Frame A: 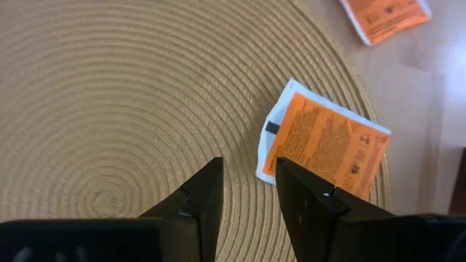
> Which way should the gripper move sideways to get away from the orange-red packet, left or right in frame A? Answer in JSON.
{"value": "left"}
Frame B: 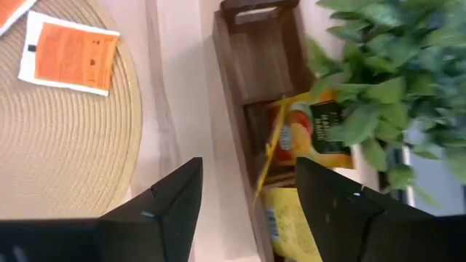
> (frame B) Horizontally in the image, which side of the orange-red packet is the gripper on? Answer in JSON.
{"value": "right"}
